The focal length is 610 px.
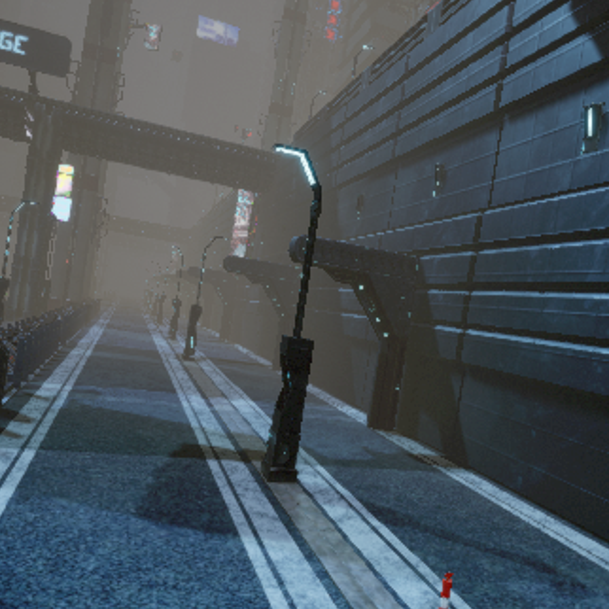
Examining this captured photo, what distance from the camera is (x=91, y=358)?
2365 cm

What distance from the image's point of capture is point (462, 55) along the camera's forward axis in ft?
53.2

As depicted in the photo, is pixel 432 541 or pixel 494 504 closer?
pixel 432 541

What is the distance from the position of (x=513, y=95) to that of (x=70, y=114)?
1107 inches

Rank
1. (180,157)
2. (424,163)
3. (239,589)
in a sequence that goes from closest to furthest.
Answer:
(239,589) → (424,163) → (180,157)

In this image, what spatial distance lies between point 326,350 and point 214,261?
130 feet

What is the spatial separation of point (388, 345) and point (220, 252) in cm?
4388

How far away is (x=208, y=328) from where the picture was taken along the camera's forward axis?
2254 inches

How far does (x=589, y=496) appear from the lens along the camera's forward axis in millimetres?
9706

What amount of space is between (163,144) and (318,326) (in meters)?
17.7

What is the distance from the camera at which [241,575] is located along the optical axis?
663 cm

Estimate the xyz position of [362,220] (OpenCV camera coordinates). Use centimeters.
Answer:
(222, -307, 2245)

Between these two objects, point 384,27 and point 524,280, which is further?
point 384,27

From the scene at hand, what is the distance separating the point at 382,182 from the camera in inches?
827

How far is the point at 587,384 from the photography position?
32.4 feet

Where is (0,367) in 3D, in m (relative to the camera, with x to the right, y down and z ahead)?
(-6.16, 1.34, 12.99)

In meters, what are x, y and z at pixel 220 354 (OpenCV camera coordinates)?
(-4.34, 2.75, 32.70)

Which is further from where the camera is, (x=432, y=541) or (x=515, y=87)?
(x=515, y=87)

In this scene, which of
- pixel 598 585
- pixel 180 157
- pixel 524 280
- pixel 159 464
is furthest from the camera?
pixel 180 157

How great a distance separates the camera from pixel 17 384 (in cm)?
1550

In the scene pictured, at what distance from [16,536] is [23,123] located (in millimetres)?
32838

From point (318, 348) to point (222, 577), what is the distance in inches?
739

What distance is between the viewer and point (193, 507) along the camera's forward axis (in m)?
8.61
